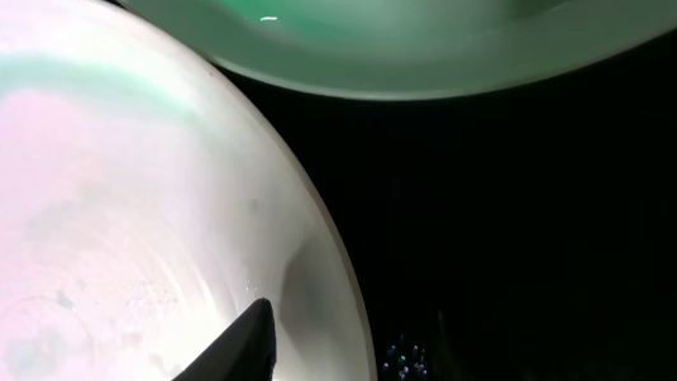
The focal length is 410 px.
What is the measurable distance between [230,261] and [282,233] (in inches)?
0.70

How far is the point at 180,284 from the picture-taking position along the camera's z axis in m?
0.112

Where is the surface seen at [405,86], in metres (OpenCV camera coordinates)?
(0.014, -0.022, 0.087)

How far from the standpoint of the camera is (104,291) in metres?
0.116

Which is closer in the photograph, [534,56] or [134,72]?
[534,56]

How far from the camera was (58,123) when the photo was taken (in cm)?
11.4

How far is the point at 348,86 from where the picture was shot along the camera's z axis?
0.294ft

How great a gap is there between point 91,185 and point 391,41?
9.0cm

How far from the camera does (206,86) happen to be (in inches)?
3.90

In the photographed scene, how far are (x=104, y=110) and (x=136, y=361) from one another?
0.230 feet

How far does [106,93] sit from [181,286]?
0.056m

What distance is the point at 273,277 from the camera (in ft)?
0.341

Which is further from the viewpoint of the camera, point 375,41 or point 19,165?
point 19,165

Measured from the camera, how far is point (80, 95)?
111 millimetres

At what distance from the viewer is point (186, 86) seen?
0.332ft

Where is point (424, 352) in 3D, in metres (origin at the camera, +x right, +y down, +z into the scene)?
(0.014, 0.027, 0.069)

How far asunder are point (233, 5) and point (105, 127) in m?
0.048

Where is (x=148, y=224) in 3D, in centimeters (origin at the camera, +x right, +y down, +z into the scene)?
(-5.2, 0.9, 11.2)

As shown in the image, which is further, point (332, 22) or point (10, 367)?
point (10, 367)

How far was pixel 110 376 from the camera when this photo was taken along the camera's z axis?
4.62 inches

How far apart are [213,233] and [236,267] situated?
11 mm
